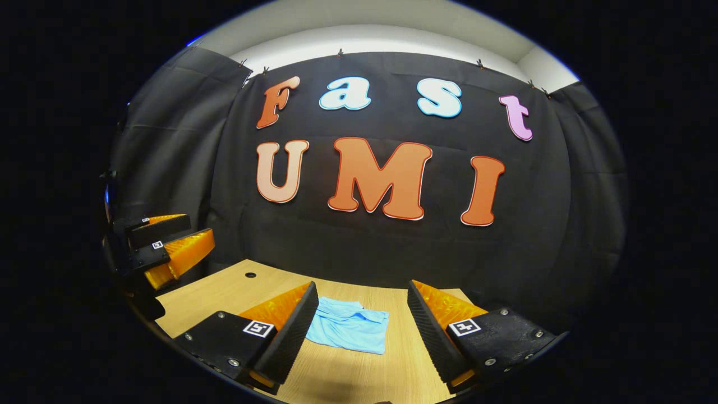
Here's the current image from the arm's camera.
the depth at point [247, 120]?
0.513 metres

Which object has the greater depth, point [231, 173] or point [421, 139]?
Point [231, 173]

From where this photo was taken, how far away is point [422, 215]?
0.410 metres

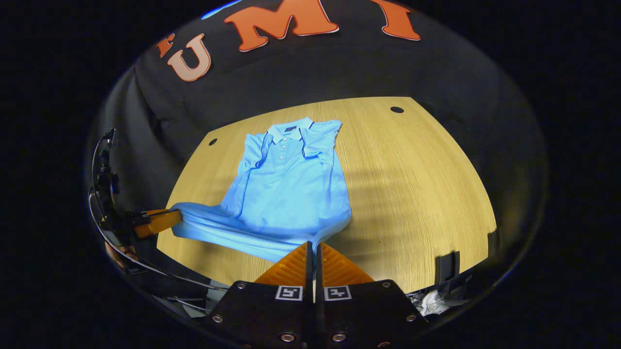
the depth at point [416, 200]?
0.265 metres

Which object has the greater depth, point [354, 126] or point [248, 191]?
Point [354, 126]

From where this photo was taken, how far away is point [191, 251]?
0.290 metres

